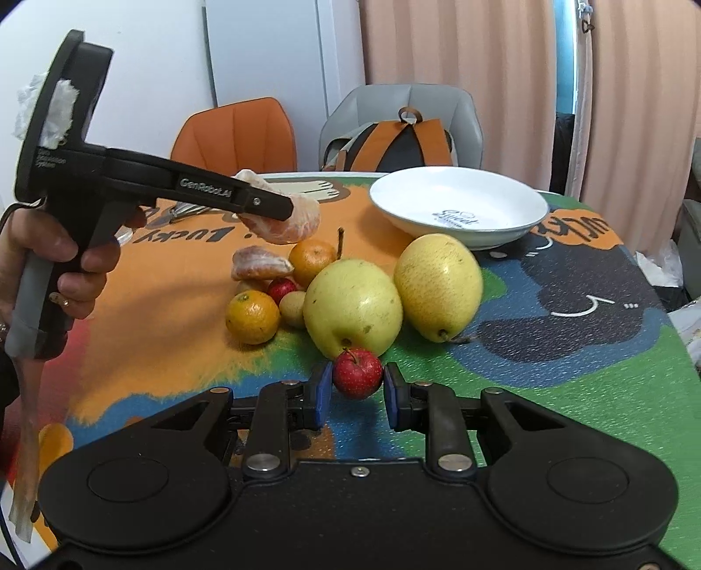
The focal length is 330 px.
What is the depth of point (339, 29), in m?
0.916
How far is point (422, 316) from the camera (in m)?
0.197
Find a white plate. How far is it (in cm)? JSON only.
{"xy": [504, 206], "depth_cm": 36.9}
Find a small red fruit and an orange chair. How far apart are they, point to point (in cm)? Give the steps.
Small red fruit: pixel (357, 373), depth ~ 12.7 cm
Orange chair: pixel (237, 132), depth ~ 104.6 cm
Difference in the image plane ~ 76.2 cm
Depth difference = 104.6 - 12.7 = 91.9 cm
Distance = sqrt(difference in the image plane**2 + depth difference**2) = sqrt(76.2**2 + 91.9**2) = 119.4 cm
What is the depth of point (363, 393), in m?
0.128
